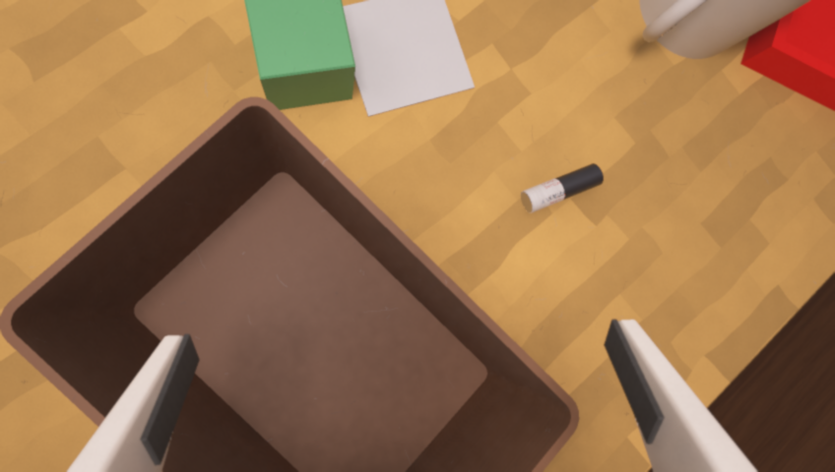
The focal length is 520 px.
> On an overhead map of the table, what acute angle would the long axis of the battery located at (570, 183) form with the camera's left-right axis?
22 degrees
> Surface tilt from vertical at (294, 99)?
0 degrees
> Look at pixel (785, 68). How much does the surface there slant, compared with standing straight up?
0 degrees
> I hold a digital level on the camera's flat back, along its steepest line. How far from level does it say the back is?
11 degrees
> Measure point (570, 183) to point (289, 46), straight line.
17.6 centimeters
